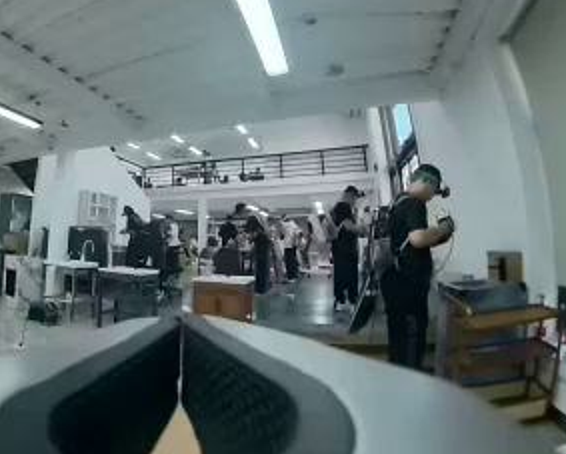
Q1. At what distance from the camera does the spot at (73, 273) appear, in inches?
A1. 134.8 inches

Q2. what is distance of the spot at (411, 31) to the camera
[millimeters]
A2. 2377 millimeters

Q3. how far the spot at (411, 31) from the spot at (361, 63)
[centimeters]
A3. 60.3 centimeters

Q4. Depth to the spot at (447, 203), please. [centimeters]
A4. 352.9 centimeters

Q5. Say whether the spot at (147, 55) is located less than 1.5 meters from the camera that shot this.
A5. no

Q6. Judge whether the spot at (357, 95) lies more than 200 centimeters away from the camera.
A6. yes

